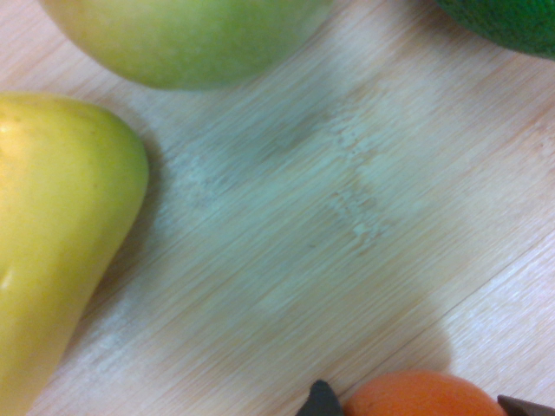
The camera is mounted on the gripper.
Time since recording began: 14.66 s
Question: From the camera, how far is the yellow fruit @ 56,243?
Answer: about 4.2 in

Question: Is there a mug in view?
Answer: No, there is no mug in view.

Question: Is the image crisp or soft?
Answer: The image looks rather soft and slightly grainy.

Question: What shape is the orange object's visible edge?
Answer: Rounded, like a dome

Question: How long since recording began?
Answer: It has been 14.66 s since recording began.

